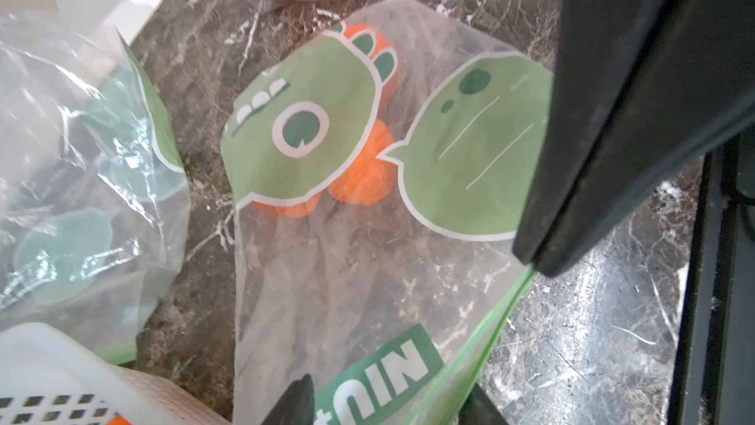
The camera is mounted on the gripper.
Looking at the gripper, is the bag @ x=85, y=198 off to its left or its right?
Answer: Left, judging by the image.
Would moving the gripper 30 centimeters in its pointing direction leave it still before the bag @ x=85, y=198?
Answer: No.
